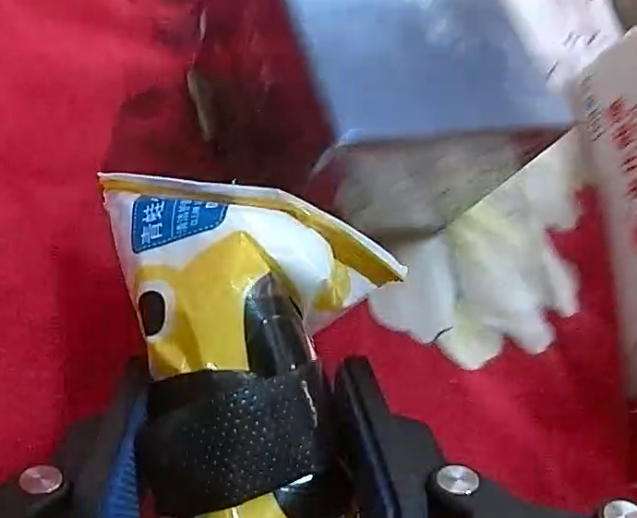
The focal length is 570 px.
How much farther off is pixel (533, 112) than pixel (14, 482)? [m] Reply in plain English.
0.054 meters behind.
Need the closer of pixel (544, 138) and pixel (103, 500) to the camera. Reply in plain English.
Pixel (103, 500), I think.
So how far away from us is pixel (63, 7) in this picture? [m] Reply in plain English.
Roughly 0.147 meters from the viewpoint.
Say the depth of pixel (362, 468). [m] Reply in plain English.
The camera is 0.093 meters from pixel (362, 468).
Find the distance between pixel (501, 20) and the camera. [m] Reply in plain English.
0.135 meters, roughly.
What is the direct line distance between pixel (14, 482) and pixel (533, 112)? [m] Reply in plain English.
The distance is about 0.131 meters.
